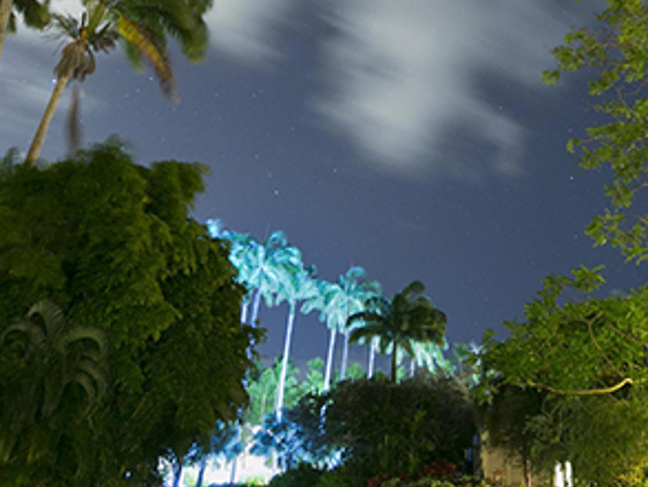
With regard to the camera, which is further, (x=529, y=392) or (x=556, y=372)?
(x=529, y=392)

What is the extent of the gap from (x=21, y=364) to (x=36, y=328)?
0.52 meters

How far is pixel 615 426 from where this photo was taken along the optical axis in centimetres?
1427

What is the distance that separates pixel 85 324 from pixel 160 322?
3.40ft

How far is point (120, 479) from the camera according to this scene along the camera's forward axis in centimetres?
1298

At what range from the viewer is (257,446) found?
2259 inches

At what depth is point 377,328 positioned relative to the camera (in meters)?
51.1

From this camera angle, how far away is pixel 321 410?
135 ft

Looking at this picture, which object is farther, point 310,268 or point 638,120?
point 310,268

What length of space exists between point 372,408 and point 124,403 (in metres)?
25.4

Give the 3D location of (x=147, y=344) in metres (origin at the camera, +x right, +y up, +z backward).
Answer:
(-2.66, -1.58, -12.64)

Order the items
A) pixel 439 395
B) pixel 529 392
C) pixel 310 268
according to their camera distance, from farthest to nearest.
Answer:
pixel 310 268 > pixel 439 395 > pixel 529 392

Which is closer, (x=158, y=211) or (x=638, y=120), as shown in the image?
(x=638, y=120)

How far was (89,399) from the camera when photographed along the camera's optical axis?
37.9ft

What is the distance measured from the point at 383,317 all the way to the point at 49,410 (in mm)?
40771

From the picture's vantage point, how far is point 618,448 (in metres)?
14.2

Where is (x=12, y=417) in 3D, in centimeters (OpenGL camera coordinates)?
(-413, -237, -1137)

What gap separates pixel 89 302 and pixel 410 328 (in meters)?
39.6

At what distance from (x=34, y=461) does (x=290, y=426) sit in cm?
4160

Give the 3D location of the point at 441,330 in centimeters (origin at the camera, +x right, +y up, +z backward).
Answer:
(834, -606, -5169)

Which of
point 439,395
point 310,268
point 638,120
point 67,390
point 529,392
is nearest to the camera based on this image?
point 638,120

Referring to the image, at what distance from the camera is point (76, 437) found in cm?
1176

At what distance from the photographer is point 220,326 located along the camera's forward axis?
13.6m
